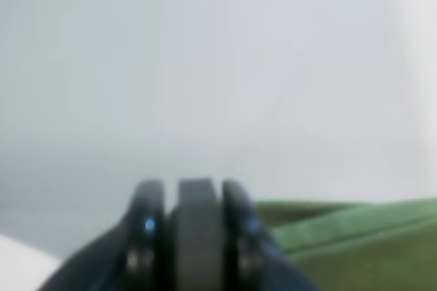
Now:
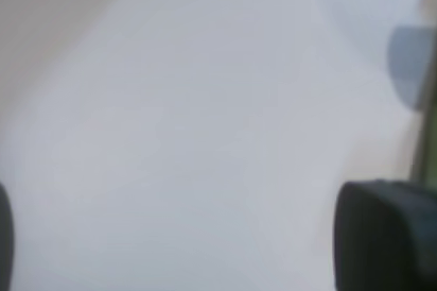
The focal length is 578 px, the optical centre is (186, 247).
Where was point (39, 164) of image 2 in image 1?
out of view
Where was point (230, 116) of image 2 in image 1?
out of view
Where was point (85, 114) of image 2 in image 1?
out of view
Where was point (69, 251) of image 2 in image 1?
out of view
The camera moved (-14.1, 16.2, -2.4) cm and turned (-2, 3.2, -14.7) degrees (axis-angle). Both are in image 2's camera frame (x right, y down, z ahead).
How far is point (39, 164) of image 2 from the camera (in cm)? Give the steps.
Match in image 1: out of view, so can't triangulate
Depth by eye ≈ 19.4 cm
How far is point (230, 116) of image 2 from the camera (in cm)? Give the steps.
Match in image 1: out of view, so can't triangulate
Depth by eye ≈ 20.0 cm
